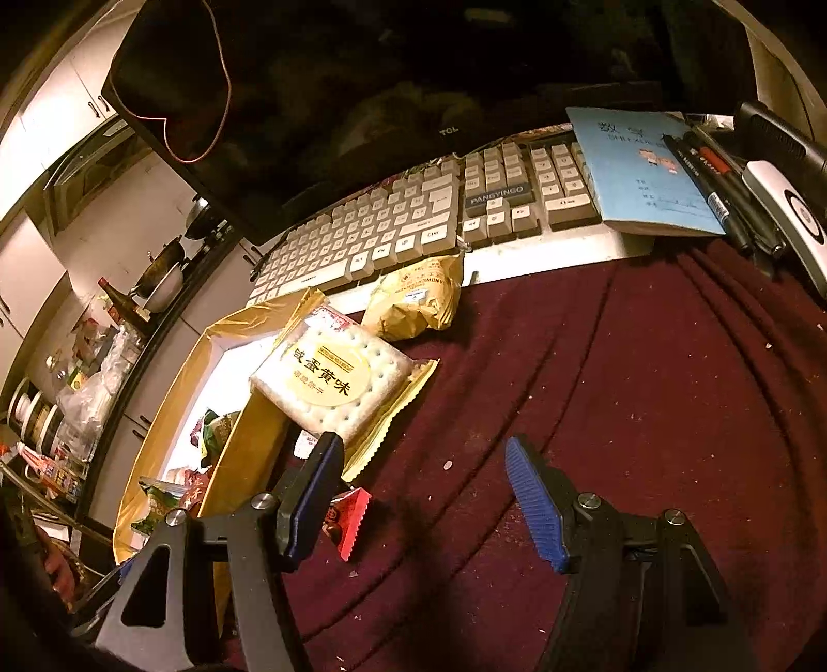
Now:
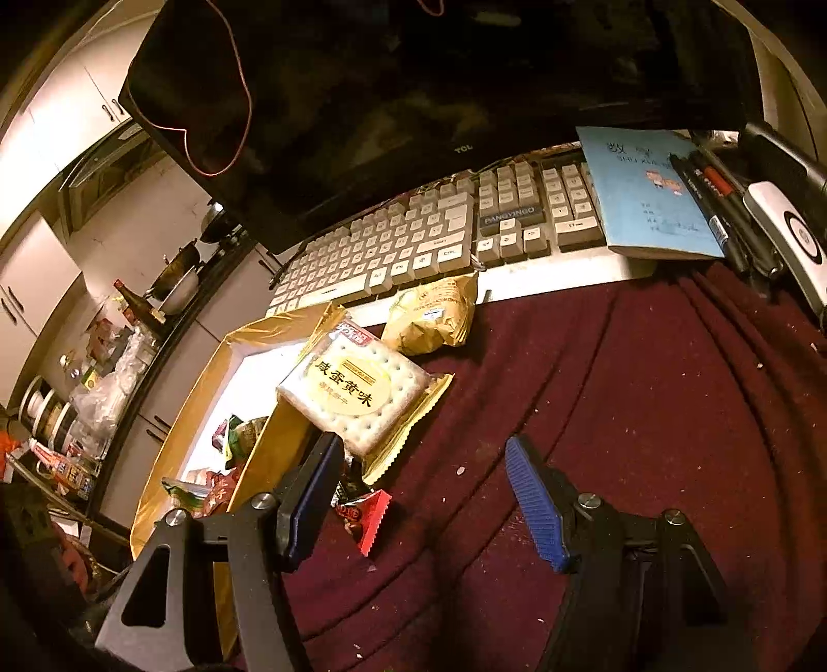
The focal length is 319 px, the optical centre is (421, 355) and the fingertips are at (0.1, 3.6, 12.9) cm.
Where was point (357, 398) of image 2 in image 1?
[333, 387]
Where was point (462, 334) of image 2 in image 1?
[447, 316]
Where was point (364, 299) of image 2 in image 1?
[344, 286]
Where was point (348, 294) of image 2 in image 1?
[328, 281]
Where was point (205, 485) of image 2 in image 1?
[184, 485]
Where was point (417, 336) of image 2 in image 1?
[399, 319]
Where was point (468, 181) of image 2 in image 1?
[453, 164]
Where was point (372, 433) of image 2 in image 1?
[350, 424]
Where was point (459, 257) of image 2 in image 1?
[443, 238]
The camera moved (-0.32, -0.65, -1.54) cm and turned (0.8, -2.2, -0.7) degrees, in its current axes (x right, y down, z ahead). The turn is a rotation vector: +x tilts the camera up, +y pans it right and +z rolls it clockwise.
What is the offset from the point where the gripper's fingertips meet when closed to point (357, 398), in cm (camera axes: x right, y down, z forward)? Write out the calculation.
In image 1: (333, 387)
Lens distortion: too large to triangulate
Estimated depth ≈ 18.7 cm
Right of the camera ≈ -3.9 cm
Down from the camera ≈ 2.6 cm
Offset = (right, down, depth) - fingertips = (-3.9, 2.6, 18.7) - (0.1, 3.6, 12.9) = (-4.0, -1.0, 5.8) cm
Between the fingers? no
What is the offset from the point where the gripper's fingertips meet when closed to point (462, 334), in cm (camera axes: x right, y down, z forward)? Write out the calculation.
In image 1: (447, 316)
Lens distortion: small
With the camera's turn undone = (447, 316) rotated by (-0.8, 2.2, 0.7) degrees = (460, 321)
Parallax in y = 321 - 334 = -13 px
Pixels from centre = 321 - 355 = -34 px
Depth = (focal length · move down - pixels from centre · move ahead) / parallax = (319 · (-0.65) - (-34) · (-1.54)) / (-13) = (-207.35 - 52.36) / (-13) = -259.71 / (-13) = 20.0 cm
Right of the camera = (x - centre x) · depth / focal length = (462 - 421) · 20.0 / 319 = 2.6 cm
Down from the camera = (y - centre y) · depth / focal length = (334 - 355) · 20.0 / 319 = -1.3 cm
Offset = (right, down, depth) - fingertips = (2.6, -1.3, 20.0) - (0.1, 3.6, 12.9) = (2.5, -4.9, 7.1) cm
Between the fingers? no
